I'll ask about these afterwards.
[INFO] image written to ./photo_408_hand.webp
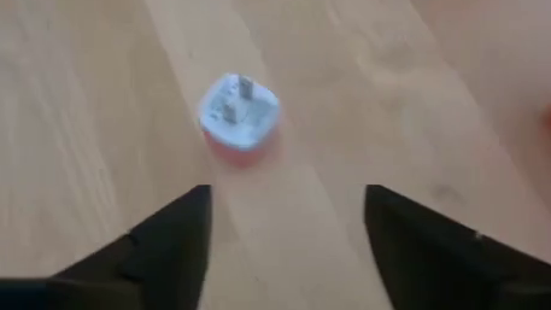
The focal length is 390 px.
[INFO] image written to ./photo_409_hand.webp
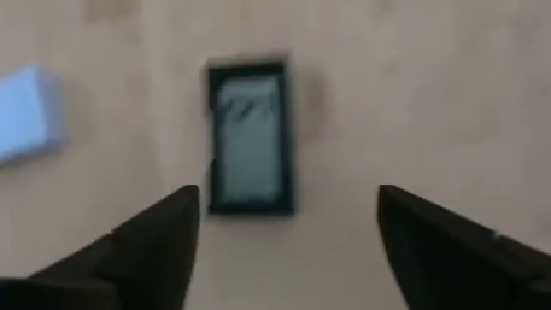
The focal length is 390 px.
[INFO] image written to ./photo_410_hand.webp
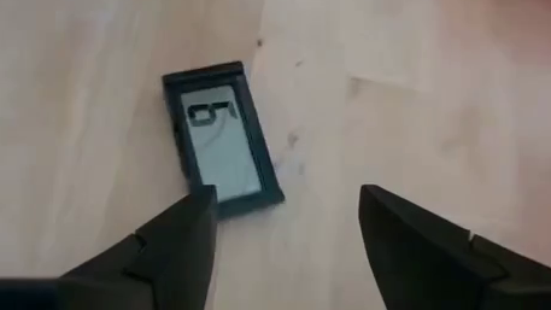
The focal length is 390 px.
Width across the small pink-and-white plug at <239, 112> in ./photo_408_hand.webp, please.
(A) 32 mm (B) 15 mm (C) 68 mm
(A)
